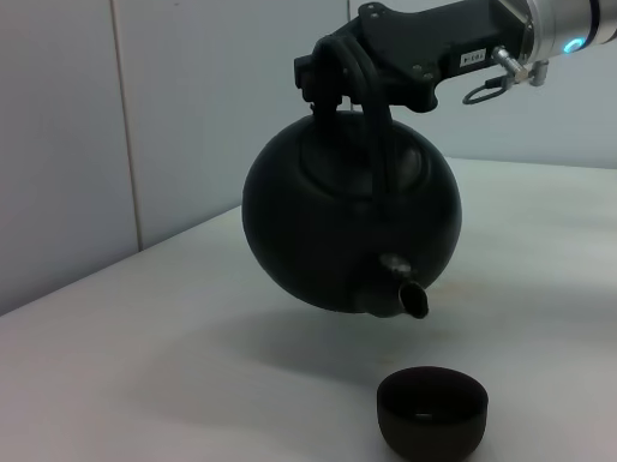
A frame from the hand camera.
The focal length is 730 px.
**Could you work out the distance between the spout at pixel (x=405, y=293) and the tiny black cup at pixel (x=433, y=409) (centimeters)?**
5.9 cm

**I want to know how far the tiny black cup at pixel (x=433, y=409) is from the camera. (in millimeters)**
Approximately 366 mm.

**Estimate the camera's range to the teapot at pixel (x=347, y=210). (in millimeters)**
About 381 mm from the camera.

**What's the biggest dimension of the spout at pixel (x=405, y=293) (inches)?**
Around 1.5 in long.

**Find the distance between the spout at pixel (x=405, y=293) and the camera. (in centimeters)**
It's about 36.6 cm away.

